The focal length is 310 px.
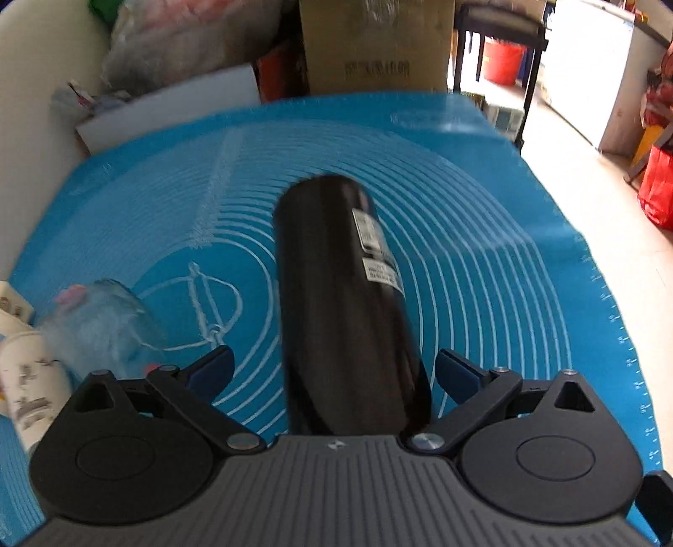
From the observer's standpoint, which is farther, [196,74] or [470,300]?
[196,74]

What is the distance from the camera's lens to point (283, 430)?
0.154 metres

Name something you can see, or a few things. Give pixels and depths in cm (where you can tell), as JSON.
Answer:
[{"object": "tall black cup", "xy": [340, 295], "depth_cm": 12.7}, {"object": "clear glass cup", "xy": [101, 320]}, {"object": "white paper cup", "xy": [29, 379]}, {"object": "blue mat", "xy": [504, 253], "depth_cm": 21.5}]

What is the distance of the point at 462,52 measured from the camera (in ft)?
1.373

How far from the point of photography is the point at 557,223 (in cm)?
23.0

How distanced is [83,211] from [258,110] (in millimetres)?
281

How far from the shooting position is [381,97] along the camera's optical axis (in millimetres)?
391

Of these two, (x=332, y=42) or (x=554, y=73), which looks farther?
(x=554, y=73)

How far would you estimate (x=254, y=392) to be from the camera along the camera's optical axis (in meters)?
0.168

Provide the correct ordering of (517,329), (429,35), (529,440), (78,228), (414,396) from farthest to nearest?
(429,35) → (78,228) → (517,329) → (414,396) → (529,440)

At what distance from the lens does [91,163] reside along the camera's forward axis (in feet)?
1.271

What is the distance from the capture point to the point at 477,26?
0.370m

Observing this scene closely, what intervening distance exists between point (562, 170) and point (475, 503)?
140.7 centimetres

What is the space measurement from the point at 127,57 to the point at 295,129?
366mm

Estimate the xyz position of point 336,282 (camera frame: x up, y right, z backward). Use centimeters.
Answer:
(-0.3, 0.0, -13.0)

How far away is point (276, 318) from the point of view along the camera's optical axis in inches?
7.76

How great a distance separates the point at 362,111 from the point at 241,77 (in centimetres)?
18.1

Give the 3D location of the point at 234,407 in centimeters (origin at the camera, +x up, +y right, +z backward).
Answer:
(-7.6, -5.9, -16.3)
